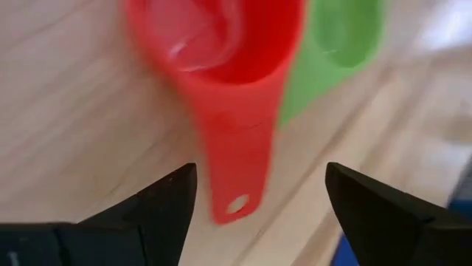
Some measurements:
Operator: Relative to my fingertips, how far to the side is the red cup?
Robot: Left: 1.8 cm
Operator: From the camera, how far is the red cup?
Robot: 11.6 cm
